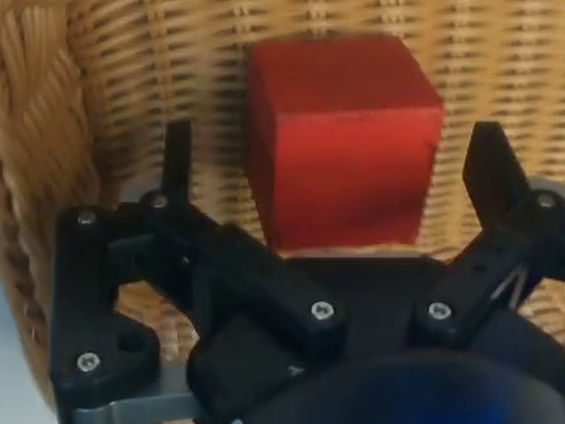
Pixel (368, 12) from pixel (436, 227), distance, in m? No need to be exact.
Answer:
0.10
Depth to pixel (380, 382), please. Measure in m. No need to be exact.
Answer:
0.12
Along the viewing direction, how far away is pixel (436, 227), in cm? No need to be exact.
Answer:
33
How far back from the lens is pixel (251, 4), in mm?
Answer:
255
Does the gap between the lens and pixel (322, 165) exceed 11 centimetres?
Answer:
yes
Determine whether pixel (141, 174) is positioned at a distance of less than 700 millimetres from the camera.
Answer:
yes
